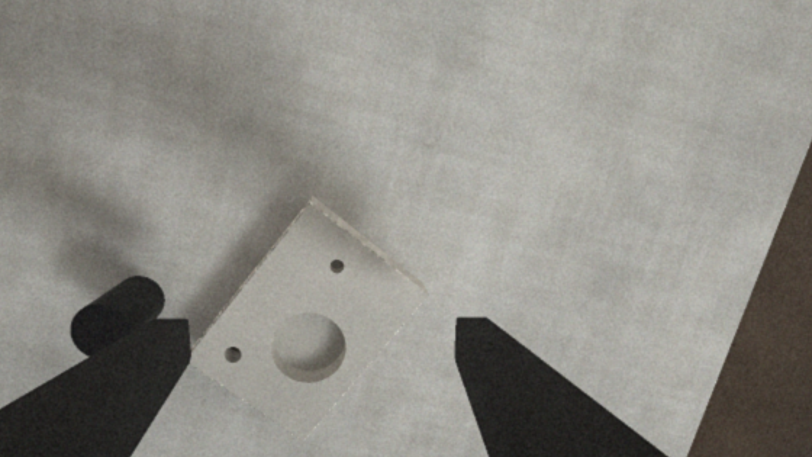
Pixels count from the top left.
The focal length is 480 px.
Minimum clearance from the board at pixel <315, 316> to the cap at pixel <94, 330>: 1.6 centimetres
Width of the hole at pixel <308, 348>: 2.5 centimetres
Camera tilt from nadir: 14 deg
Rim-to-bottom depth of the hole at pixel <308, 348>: 0.8 centimetres
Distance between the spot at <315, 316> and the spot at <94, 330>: 6.6 centimetres
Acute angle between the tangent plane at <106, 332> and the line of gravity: 90 deg
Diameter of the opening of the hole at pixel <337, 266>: 0.5 centimetres
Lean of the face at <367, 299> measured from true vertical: 90 deg
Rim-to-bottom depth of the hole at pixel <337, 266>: 0.5 centimetres
